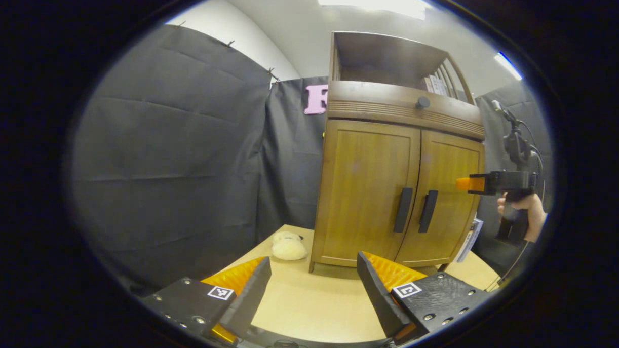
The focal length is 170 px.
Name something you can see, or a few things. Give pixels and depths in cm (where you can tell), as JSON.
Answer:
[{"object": "pale plush toy", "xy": [288, 246]}, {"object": "table", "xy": [308, 313]}, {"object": "shoe cabinet", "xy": [396, 192], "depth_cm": 37.6}]

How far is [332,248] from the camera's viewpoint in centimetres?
42.2

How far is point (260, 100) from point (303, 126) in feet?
1.371

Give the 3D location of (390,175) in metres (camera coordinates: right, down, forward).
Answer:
(0.206, 0.002, 0.376)

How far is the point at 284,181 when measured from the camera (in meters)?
1.131

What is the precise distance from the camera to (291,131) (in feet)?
3.670

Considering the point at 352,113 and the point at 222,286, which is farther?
the point at 352,113

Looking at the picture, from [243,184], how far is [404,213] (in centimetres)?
96.0

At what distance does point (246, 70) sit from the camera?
0.863m

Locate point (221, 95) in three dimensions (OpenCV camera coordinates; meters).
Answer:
(-0.514, -0.527, 0.749)

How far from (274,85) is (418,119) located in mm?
1155

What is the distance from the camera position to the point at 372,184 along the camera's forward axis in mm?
388

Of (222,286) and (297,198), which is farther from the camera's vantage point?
(297,198)

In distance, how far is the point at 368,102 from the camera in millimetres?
366

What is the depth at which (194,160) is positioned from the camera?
2.210 ft

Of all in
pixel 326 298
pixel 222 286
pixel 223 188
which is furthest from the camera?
pixel 223 188

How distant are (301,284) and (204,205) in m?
0.678

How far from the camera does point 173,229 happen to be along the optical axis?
54.7cm
